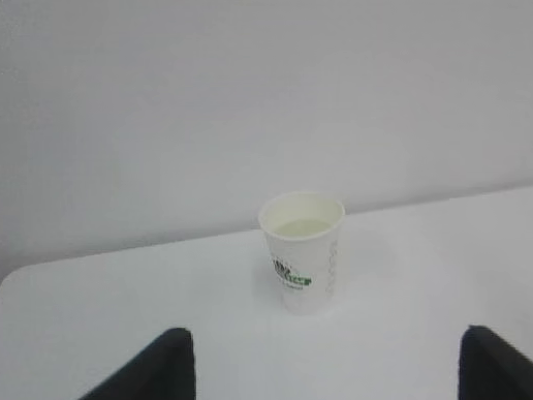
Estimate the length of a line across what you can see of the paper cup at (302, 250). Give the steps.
Physical size ≈ 12.3 cm
Edge pixels: (302, 192), (302, 308)
Size in pixels = 308 - 192 = 116 px
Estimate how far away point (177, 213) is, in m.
0.676
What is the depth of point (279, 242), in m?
0.481
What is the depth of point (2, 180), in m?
0.604
